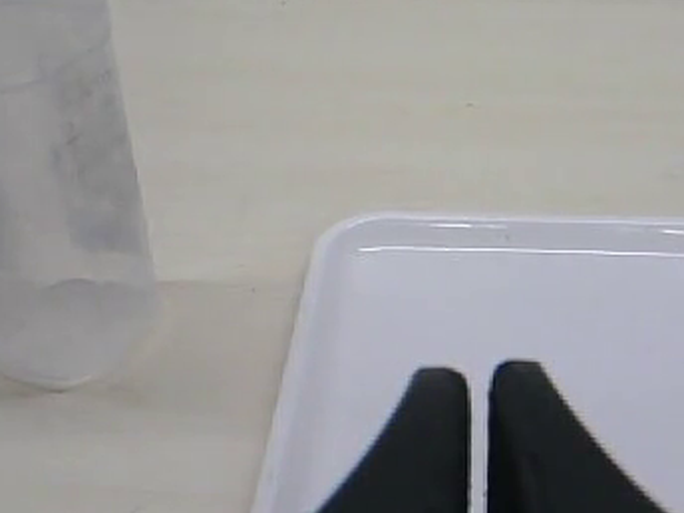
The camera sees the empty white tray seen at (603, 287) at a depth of 17 inches.
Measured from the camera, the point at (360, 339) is 16 inches away.
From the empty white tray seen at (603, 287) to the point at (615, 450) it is 4 inches.
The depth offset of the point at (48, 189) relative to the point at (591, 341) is -2 inches.
